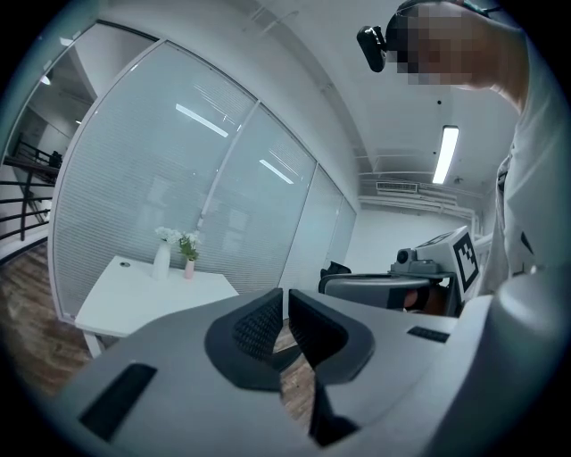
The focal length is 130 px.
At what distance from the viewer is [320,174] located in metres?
1.780

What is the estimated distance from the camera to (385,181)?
2.353 meters

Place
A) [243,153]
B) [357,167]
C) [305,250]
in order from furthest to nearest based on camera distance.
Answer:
[357,167] > [305,250] > [243,153]

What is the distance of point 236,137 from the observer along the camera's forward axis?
3.103 feet

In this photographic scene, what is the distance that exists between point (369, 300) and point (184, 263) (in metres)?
1.087

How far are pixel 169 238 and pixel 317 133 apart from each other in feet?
6.397

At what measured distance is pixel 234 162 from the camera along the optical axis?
988 millimetres

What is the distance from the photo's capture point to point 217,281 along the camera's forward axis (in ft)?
2.880

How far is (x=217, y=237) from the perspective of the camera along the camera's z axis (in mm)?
1005

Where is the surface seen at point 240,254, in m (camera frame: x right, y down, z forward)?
(-0.414, 0.254, 1.170)

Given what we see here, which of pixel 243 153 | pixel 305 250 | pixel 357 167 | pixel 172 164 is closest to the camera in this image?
pixel 172 164

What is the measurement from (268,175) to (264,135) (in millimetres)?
389

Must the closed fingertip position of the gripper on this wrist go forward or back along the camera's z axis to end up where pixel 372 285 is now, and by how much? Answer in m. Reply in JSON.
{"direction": "back", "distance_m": 0.023}

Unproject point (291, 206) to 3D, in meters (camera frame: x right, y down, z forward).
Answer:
(0.059, -0.231, 1.511)

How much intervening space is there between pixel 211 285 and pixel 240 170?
0.906 metres

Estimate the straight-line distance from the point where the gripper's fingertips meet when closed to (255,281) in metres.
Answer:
1.374

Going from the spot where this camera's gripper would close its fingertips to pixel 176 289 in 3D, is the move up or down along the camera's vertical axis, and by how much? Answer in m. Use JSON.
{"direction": "down", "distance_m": 0.287}

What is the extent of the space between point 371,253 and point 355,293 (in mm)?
3343

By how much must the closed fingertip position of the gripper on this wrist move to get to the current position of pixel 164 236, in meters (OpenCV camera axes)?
(-0.650, 0.000, 0.458)

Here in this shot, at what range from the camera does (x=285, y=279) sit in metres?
1.652

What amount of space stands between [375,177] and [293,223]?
2.532 m

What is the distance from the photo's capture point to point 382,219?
2.847 metres

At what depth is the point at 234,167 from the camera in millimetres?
997

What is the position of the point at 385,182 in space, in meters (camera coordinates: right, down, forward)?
(2.069, -0.923, 2.344)

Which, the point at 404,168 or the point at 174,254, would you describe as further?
the point at 404,168

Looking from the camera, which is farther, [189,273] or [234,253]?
[234,253]

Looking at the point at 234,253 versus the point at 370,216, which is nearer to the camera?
the point at 234,253
